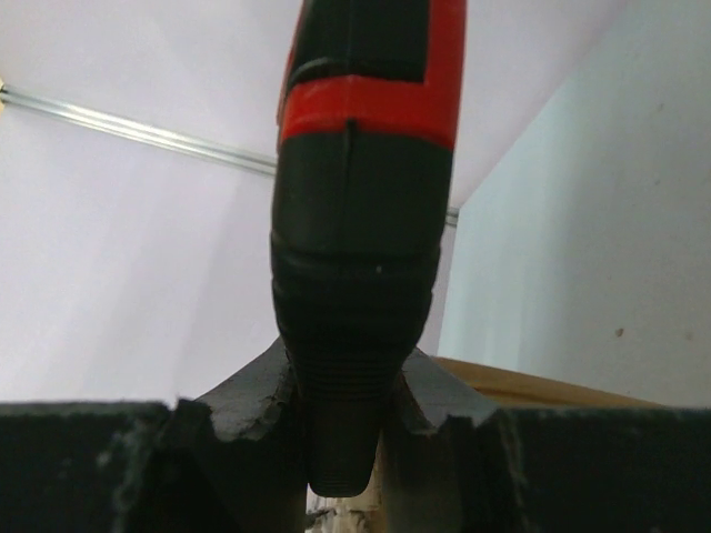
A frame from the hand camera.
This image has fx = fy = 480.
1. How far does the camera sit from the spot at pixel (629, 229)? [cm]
The depth is 40.6 centimetres.
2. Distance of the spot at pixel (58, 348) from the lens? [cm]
Maybe 80.1 centimetres.
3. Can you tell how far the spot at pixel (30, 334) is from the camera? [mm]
The depth is 801 millimetres.
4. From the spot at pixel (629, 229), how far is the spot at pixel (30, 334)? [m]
I'd say 0.894 metres.
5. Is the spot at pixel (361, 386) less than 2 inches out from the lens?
No
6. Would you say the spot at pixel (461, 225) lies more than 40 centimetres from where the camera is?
Yes
